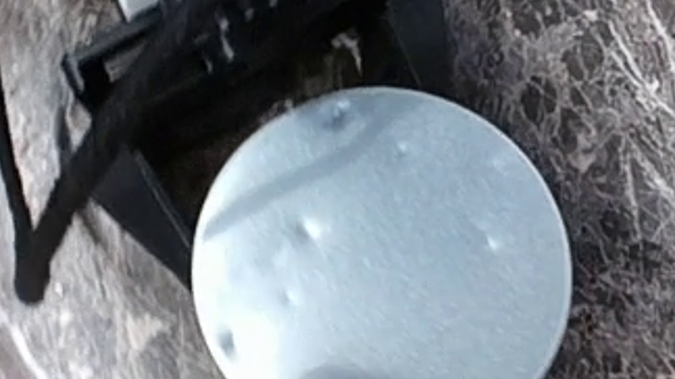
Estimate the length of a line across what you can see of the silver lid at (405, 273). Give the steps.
Real span ≈ 8.4 cm
Edges: (192, 273), (569, 273)
Apparent span = 569 - 192 = 377 px
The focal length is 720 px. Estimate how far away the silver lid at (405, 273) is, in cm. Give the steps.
Distance = focal length · real span / apparent span = 720 · 8.4 / 377 = 16.0 cm
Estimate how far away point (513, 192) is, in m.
0.162
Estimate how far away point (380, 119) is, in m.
0.165
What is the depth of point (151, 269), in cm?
23.6
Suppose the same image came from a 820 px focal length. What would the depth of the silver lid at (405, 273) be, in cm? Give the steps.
Distance = focal length · real span / apparent span = 820 · 8.4 / 377 = 18.3 cm
